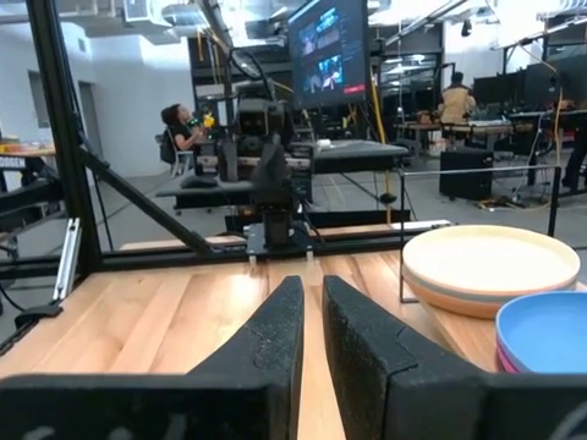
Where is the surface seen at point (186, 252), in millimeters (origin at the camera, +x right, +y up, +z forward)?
(-201, -61, 740)

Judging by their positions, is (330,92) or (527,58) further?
(527,58)

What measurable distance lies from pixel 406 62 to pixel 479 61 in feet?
2.768

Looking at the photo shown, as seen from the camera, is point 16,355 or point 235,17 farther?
point 235,17

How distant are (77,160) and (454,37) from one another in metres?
5.200

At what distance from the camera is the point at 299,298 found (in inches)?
3.57

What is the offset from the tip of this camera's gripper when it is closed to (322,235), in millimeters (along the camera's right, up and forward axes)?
(49, -12, 684)

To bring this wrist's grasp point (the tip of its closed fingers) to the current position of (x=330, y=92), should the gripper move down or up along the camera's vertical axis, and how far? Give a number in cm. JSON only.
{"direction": "up", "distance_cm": 40.1}

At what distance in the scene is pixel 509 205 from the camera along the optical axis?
3505 mm

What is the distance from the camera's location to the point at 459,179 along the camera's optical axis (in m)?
3.663

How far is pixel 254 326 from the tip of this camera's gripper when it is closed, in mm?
38

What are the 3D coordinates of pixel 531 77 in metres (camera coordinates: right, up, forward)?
(2.092, 1.254, 3.550)

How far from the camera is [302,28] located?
1.301 metres

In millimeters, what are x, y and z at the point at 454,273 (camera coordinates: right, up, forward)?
(180, -60, 450)

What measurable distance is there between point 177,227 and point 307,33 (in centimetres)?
86.9

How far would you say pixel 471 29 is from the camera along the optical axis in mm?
4750

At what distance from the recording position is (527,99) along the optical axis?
141.08 inches

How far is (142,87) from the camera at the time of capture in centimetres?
444.0

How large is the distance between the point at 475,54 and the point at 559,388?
18.287ft

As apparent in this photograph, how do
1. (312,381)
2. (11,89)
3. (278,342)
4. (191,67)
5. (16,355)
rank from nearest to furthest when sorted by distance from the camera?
(278,342)
(312,381)
(16,355)
(11,89)
(191,67)

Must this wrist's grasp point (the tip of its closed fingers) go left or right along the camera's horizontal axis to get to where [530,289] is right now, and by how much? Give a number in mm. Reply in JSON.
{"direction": "right", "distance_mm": 204}

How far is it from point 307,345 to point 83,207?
0.464 meters

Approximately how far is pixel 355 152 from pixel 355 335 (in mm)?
1107

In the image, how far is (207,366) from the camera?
6.1cm

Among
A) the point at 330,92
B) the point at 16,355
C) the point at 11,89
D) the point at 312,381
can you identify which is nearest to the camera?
the point at 312,381

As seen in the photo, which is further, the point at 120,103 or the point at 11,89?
the point at 120,103

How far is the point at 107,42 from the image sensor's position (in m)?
4.321
